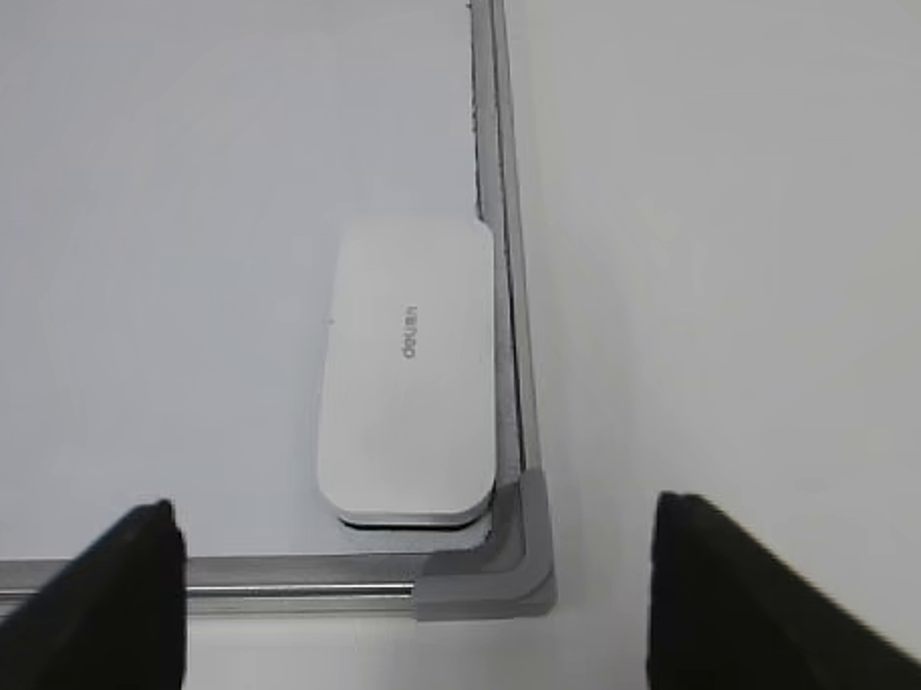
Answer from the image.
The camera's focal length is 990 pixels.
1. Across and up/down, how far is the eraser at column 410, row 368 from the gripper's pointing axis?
right: 0.1 in and down: 2.9 in
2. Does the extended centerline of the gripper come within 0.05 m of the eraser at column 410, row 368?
nope
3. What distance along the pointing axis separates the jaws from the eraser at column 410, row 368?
8.4 in
